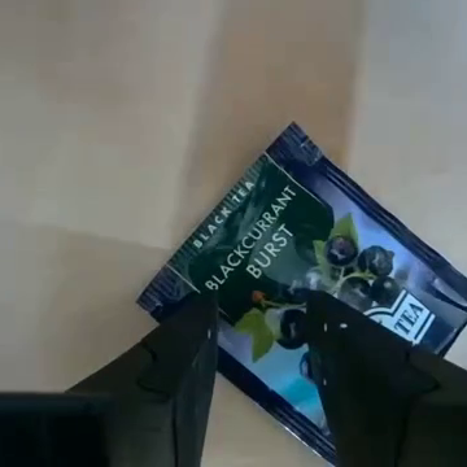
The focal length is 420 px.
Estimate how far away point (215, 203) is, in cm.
11.4
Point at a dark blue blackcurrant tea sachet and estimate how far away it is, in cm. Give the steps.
Location: (296, 235)
Edge pixels: (236, 384), (387, 213)
Span in the image = sqrt((387 - 236)**2 + (384 - 213)**2) = 228 px
Real span ~ 6.3 cm
Depth = focal length * real span / span in the image = 420 * 6.3 / 228 = 11.6 cm
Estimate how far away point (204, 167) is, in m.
0.114
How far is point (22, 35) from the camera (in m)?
0.108
